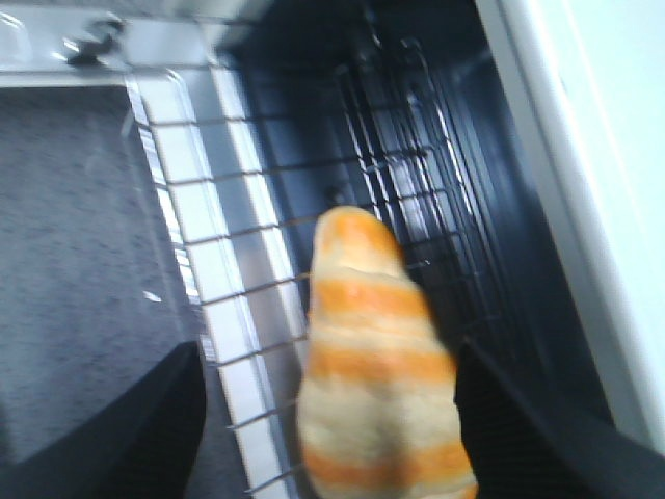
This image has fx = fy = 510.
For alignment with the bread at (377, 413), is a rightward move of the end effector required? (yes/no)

yes

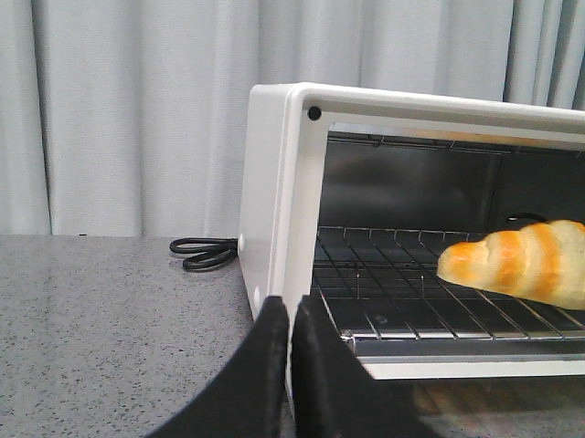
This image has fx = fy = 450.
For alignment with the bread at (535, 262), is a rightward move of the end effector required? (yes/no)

yes

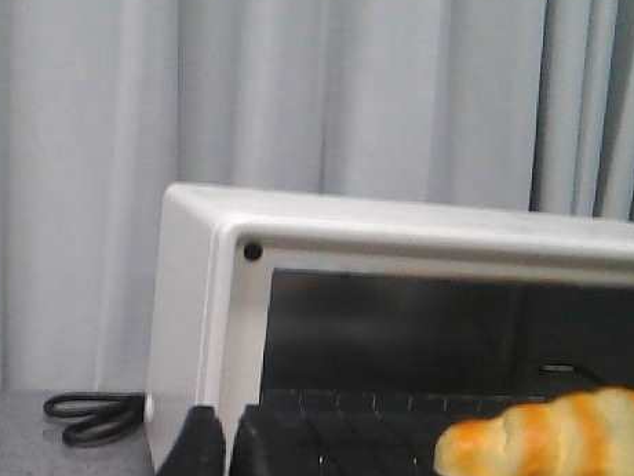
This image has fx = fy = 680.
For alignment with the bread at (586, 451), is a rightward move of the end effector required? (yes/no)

yes

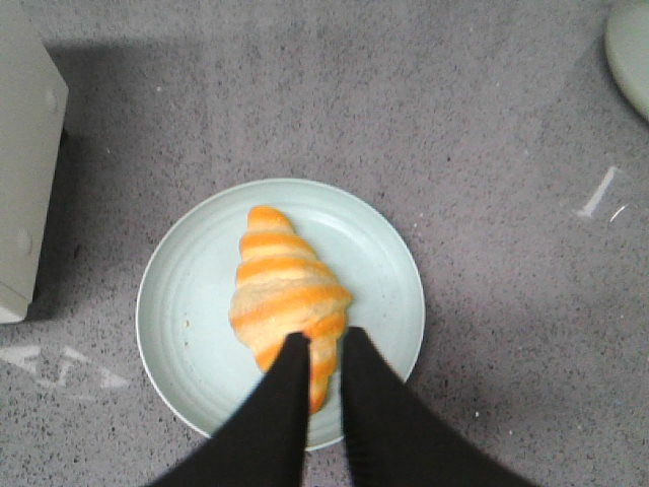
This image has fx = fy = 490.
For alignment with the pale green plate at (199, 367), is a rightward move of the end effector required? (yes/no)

no

